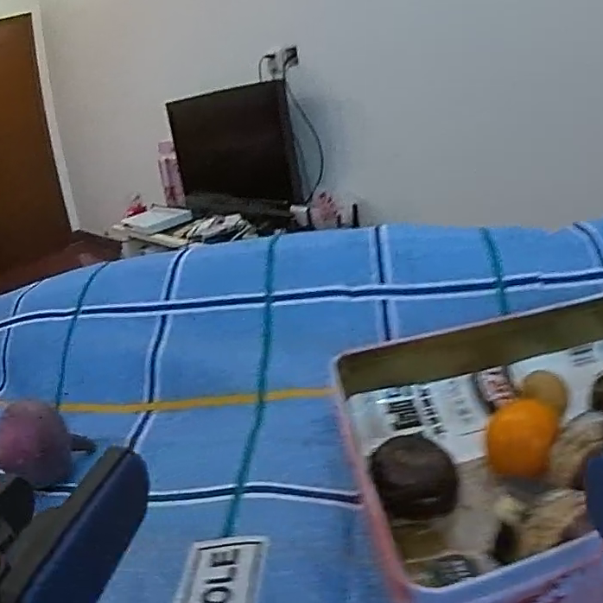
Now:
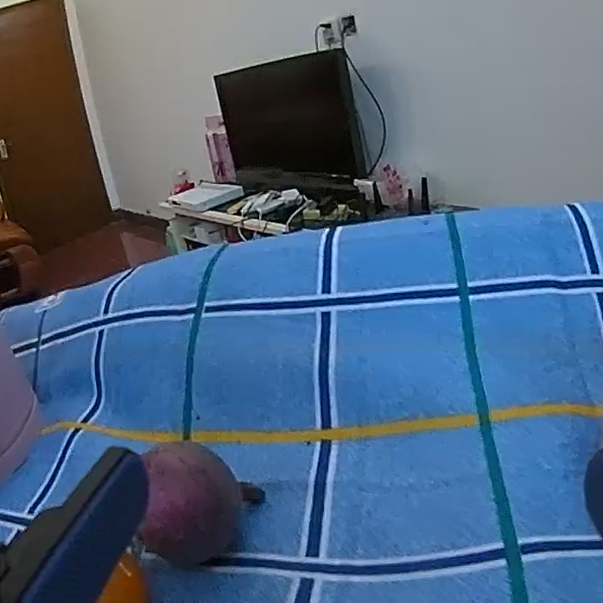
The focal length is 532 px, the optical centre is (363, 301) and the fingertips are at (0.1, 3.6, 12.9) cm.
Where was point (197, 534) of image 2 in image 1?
[33, 462]
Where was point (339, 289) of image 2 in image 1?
[177, 297]
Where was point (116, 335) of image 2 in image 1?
[18, 332]
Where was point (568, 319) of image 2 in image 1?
[353, 321]
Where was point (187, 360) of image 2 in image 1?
[63, 351]
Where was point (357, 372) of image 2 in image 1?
[178, 361]
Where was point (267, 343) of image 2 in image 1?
[119, 338]
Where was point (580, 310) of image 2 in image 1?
[364, 314]
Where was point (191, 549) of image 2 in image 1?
[29, 473]
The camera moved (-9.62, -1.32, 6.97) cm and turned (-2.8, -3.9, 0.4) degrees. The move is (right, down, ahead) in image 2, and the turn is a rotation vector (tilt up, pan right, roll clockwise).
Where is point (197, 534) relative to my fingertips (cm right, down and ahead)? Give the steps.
Match in image 1: (33, 462)
Lens distortion: too large to triangulate
Estimated depth ≈ 17.9 cm
Right of the camera ≈ -6.2 cm
Down from the camera ≈ 8.8 cm
Offset = (right, down, depth) - fingertips = (-6.2, 8.8, 17.9) - (0.1, 3.6, 12.9) = (-6.3, 5.2, 5.0) cm
Between the fingers? no
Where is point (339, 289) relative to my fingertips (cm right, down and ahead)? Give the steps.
Match in image 1: (177, 297)
Lens distortion: too large to triangulate
Estimated depth ≈ 30.8 cm
Right of the camera = (x - centre x) × depth / focal length = (339 - 363) × 30.8 / 532 = -1.4 cm
Down from the camera = (y - centre y) × depth / focal length = (289 - 301) × 30.8 / 532 = -0.7 cm
Offset = (right, down, depth) - fingertips = (-1.4, -0.7, 30.8) - (0.1, 3.6, 12.9) = (-1.5, -4.3, 17.9) cm
Between the fingers? no
